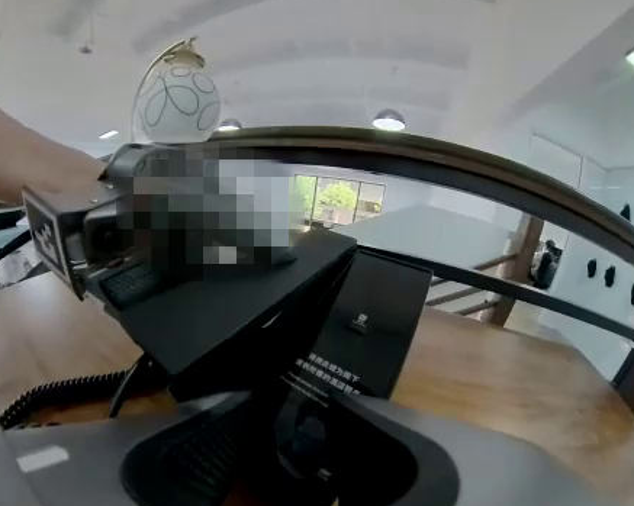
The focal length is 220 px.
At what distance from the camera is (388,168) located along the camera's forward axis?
0.511 metres

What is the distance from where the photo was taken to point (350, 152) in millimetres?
522

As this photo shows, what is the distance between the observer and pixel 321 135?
528 millimetres

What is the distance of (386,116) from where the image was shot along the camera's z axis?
368.7 centimetres

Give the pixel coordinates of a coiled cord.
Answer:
(70, 392)

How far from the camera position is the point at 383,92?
4.442m

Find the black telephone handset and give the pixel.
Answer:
[235,306]
